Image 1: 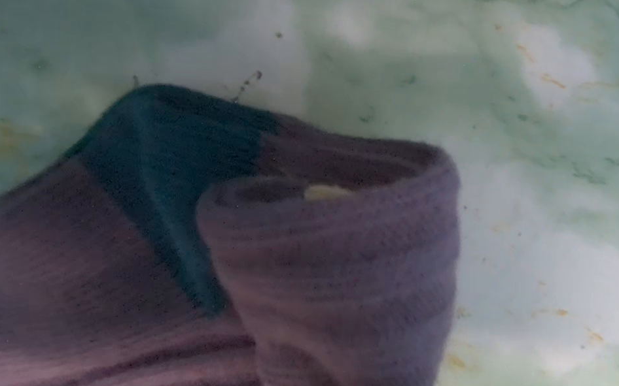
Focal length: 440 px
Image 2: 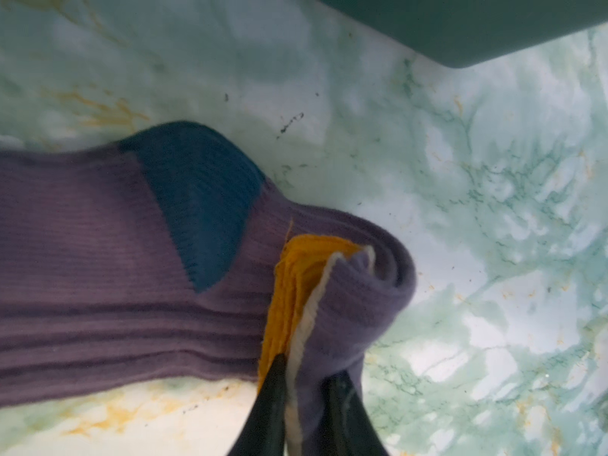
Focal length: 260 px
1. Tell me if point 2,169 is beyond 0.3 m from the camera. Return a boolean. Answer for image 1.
False
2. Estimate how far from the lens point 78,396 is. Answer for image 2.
About 0.094 m
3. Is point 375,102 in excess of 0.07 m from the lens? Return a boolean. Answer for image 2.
True
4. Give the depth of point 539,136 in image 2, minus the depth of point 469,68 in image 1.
0.050 m
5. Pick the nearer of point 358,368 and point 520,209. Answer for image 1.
Point 358,368
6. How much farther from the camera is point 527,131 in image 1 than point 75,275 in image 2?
0.024 m
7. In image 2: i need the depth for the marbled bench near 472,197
About 0.143 m
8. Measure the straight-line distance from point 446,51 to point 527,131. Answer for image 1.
About 0.028 m
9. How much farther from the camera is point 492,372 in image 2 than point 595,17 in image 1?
0.080 m
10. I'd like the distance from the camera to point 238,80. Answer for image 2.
About 0.093 m
